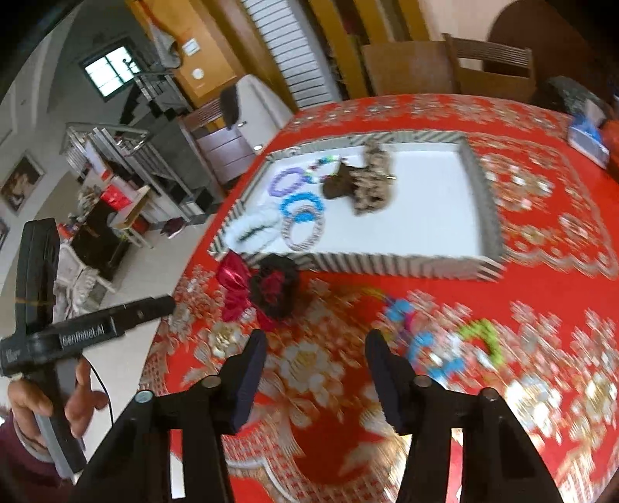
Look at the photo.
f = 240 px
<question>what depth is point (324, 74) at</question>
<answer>approx. 82.7 cm</answer>
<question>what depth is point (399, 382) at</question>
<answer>approx. 7.5 cm</answer>
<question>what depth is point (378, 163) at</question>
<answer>approx. 28.4 cm</answer>
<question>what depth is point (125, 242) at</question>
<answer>approx. 245.4 cm</answer>
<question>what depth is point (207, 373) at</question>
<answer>approx. 23.4 cm</answer>
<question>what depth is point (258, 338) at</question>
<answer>approx. 10.8 cm</answer>
